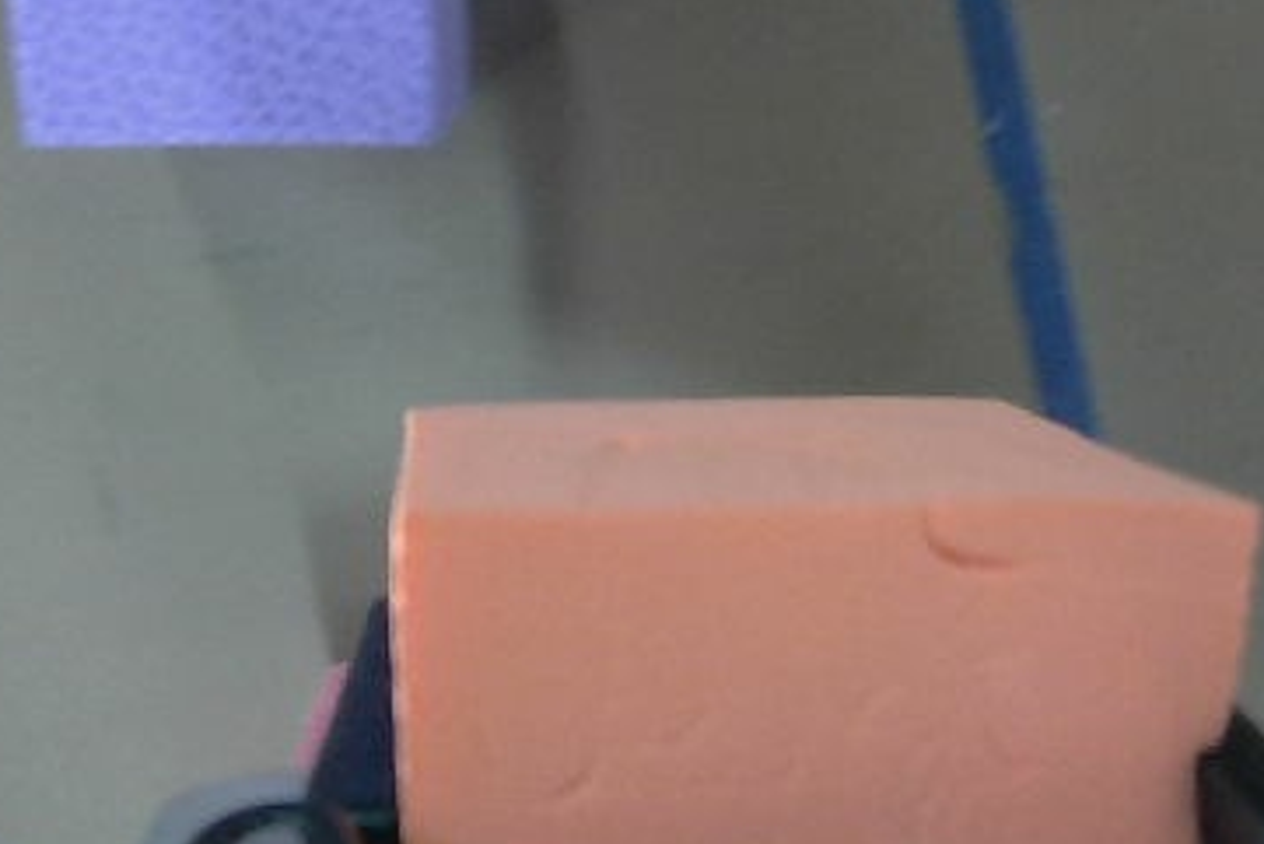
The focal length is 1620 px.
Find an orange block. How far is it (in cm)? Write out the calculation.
Pixel: (810, 712)
Endpoints: (400, 752), (1195, 752)
Apparent size = 1195 - 400 = 795 px
Actual size ~ 5.9 cm
Depth = focal length * actual size / apparent size = 1620 * 5.9 / 795 = 12.0 cm
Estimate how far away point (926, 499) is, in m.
0.118
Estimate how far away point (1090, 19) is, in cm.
29.5
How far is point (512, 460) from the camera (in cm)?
13.2
